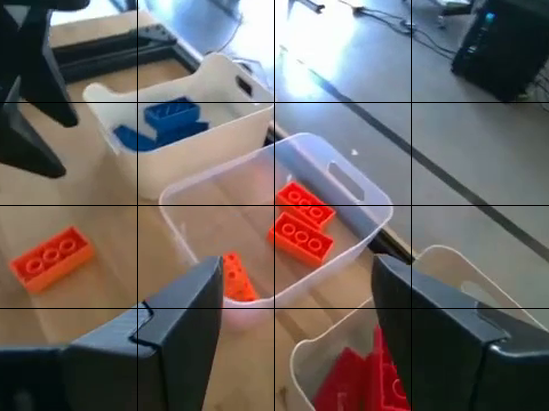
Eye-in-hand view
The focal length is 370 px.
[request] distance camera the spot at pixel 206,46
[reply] 8.0 ft
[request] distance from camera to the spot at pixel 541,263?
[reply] 5.3 ft
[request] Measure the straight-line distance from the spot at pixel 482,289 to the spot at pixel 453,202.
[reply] 5.3 ft
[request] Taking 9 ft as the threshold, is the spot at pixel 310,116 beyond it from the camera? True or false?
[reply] false
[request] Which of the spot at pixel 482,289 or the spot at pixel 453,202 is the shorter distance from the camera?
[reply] the spot at pixel 482,289
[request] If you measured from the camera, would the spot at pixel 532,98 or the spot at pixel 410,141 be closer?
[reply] the spot at pixel 410,141
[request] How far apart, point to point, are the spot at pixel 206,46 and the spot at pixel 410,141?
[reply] 4.7 ft
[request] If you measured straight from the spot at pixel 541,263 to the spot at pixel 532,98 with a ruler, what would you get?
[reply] 5.0 ft
